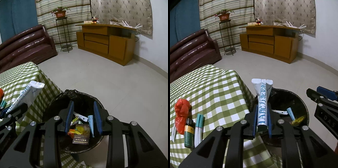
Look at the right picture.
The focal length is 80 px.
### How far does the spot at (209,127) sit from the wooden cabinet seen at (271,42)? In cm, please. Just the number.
150.6

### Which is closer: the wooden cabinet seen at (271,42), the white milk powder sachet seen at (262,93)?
white milk powder sachet

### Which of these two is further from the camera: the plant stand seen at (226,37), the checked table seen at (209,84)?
plant stand

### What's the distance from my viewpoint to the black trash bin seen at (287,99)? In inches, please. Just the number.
12.2

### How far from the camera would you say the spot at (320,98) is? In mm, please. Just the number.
83

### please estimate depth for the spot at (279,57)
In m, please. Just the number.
1.379

